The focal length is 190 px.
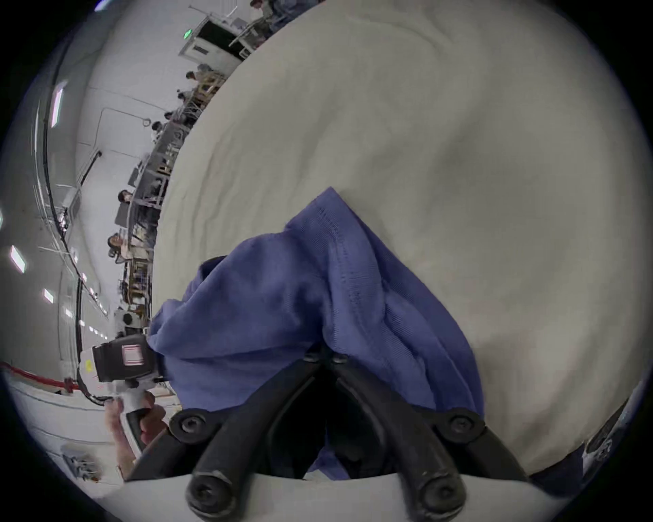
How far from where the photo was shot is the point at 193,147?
20.42 inches

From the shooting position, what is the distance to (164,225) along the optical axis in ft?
1.93
